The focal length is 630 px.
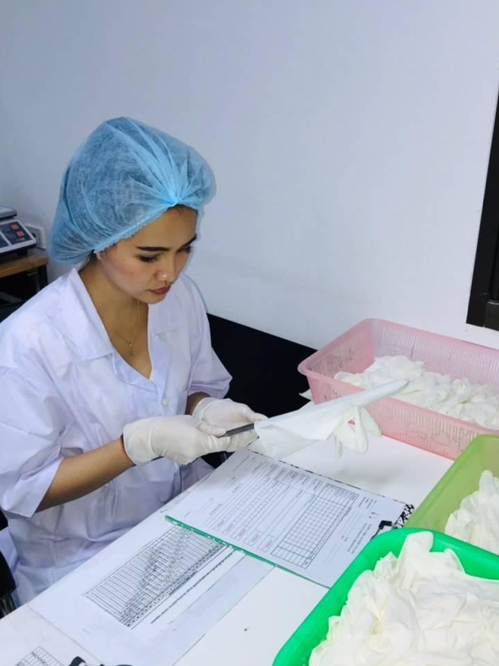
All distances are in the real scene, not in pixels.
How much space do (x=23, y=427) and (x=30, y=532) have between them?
0.28 metres

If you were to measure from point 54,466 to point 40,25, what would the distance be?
169 centimetres

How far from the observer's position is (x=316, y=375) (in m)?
1.45

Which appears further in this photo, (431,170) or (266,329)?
(266,329)

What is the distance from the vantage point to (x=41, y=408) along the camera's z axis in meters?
1.21

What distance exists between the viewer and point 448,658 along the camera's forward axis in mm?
676

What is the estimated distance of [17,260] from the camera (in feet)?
8.00

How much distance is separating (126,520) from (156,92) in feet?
4.26

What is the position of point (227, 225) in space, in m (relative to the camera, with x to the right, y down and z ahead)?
(-0.07, -0.33, 1.94)

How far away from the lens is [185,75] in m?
1.88

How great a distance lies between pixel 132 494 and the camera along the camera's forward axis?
4.60ft

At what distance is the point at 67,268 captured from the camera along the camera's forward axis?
2.60 meters

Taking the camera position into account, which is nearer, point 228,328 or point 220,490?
point 220,490

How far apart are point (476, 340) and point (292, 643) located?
1.08 m

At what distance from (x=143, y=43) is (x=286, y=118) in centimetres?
58

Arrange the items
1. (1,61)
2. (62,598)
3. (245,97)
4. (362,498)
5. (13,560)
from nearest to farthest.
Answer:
(62,598) < (362,498) < (13,560) < (245,97) < (1,61)

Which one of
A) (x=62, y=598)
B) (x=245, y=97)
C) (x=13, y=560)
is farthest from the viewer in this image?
(x=245, y=97)

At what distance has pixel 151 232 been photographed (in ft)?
3.92

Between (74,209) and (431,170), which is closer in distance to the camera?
(74,209)

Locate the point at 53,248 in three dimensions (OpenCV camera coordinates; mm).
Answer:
(-405, -174, 1319)

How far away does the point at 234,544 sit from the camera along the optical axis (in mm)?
1064

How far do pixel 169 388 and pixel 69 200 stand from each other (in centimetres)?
46

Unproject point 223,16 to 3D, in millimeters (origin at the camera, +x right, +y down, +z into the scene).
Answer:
(-71, -868, 1739)
